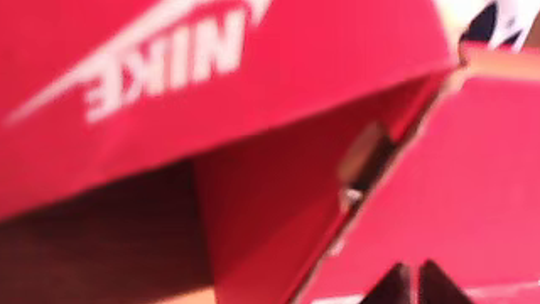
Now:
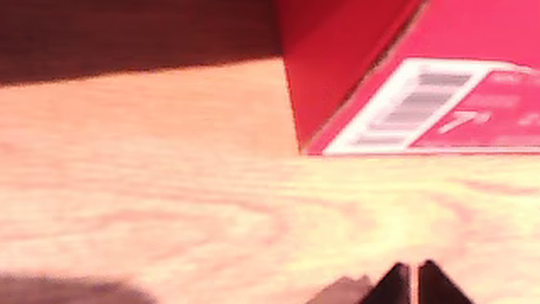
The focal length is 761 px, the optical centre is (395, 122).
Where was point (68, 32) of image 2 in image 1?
[10, 292]
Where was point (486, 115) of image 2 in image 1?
out of view
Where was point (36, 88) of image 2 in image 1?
out of view
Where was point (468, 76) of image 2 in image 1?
out of view
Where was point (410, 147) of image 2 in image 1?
out of view
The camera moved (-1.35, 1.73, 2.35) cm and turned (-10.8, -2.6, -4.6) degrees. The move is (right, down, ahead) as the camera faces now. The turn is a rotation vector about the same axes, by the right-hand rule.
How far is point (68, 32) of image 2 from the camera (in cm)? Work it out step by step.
Same point in image 1: (10, 292)
Lens distortion: small
Without the rotation = (10, 292) rotated by (10.8, 2.6, 4.6) degrees = (53, 115)
Parallax in y = 115 - 32 = 83 px
Pixels from centre = 115 - 122 = -7 px
Depth = (focal length × move down - pixels from centre × move ahead) / parallax = (761 × 1.73 - (-7) × 2.35) / 83 = (1316.53 - (-16.45)) / 83 = 1332.98 / 83 = 16.1 cm
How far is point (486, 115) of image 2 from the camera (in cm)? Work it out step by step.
Same point in image 1: out of view, so can't triangulate
Depth ≈ 17.0 cm
